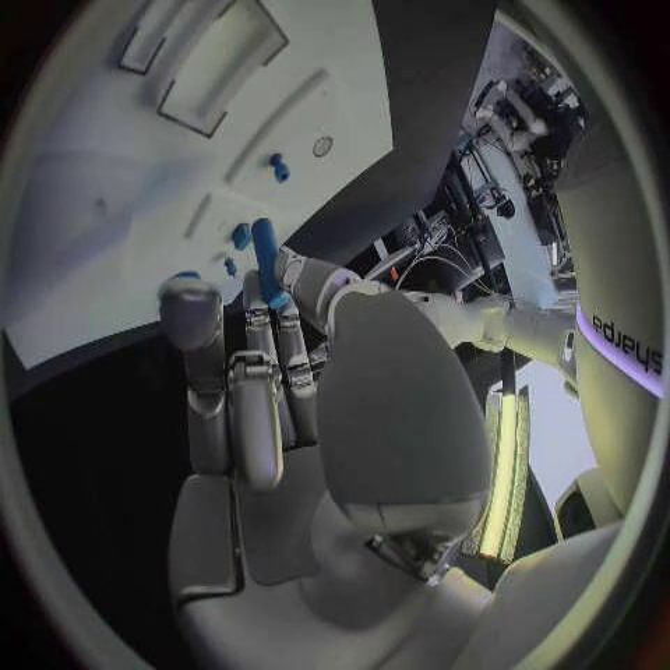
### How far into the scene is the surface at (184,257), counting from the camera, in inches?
about 6.9 inches

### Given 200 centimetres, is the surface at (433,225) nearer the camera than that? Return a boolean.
true

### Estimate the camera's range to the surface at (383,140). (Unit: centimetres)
about 18.9 centimetres

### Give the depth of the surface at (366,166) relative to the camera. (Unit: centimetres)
about 22.7 centimetres

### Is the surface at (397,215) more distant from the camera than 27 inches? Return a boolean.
false

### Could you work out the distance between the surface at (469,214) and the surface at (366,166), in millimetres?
about 479 millimetres

